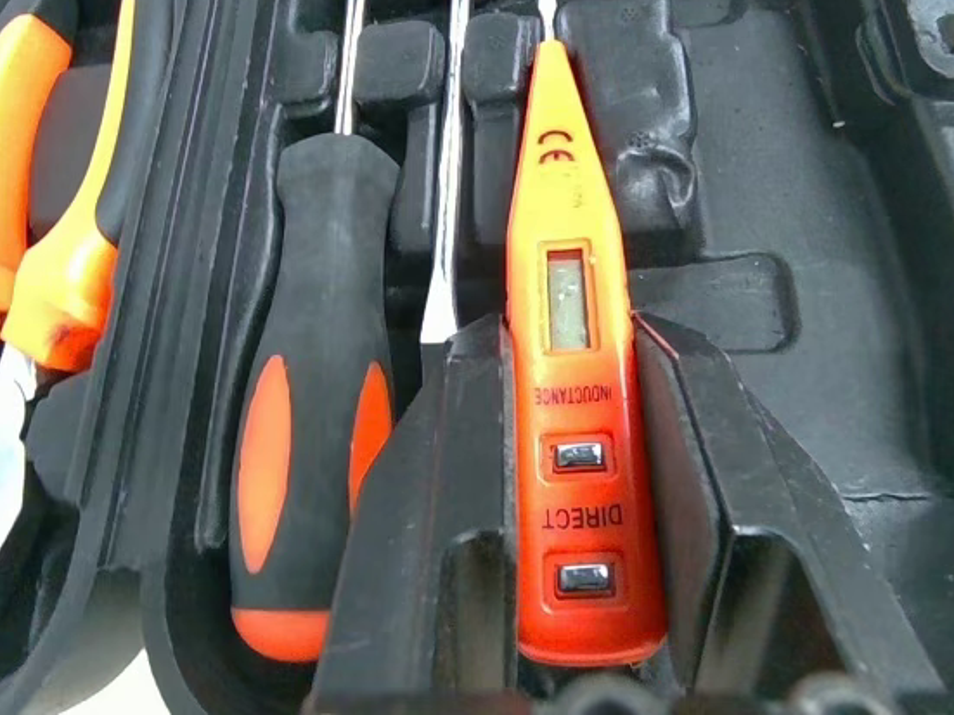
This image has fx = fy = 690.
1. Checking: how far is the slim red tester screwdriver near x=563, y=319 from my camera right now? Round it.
Approx. 0.09 meters
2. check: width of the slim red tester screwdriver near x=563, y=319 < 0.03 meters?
Yes
